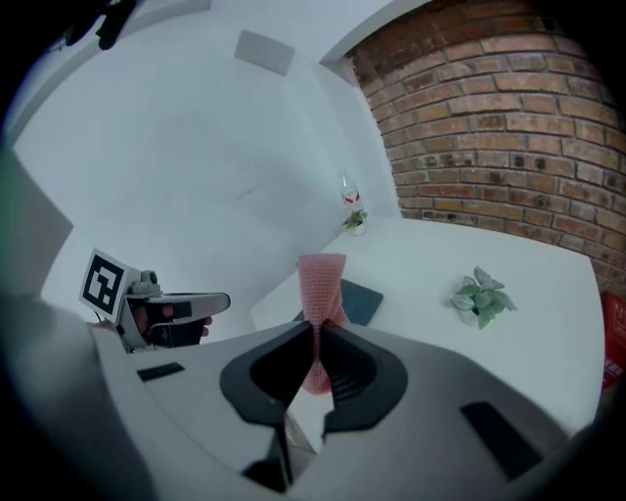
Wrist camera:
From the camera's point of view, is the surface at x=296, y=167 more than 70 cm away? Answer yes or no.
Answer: No.
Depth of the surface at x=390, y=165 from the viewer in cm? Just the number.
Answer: 58.0
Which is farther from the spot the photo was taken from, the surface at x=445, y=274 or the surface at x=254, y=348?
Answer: surface at x=445, y=274
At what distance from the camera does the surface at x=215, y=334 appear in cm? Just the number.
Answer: 47.7
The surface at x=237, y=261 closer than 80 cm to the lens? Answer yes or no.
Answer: Yes.
